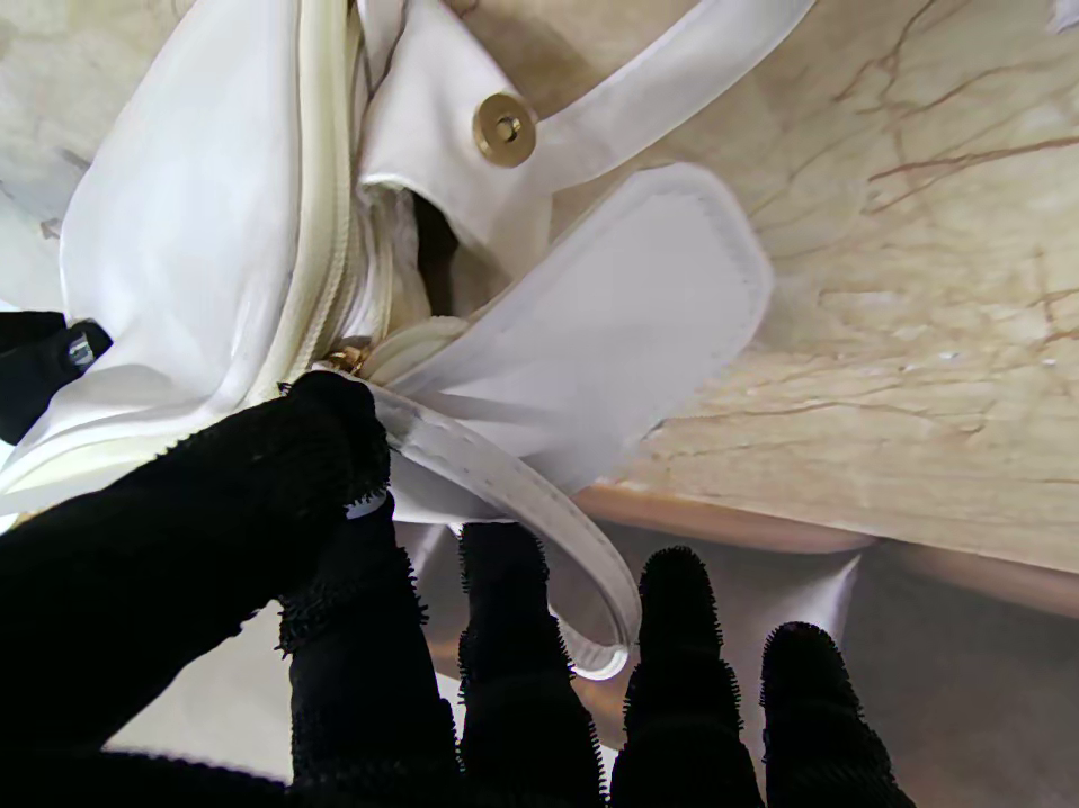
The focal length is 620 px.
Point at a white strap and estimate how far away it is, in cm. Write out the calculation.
Location: (689, 52)
Opposite edges: (645, 51), (693, 115)
Apparent span = √((693 − 645)² + (115 − 51)²) = 80 px
Physical span ≈ 2.1 cm
Distance = focal length × physical span / apparent span = 620 × 2.1 / 80 = 16.3 cm
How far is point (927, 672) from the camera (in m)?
0.418
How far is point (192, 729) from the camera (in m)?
0.662
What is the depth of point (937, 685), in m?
0.411
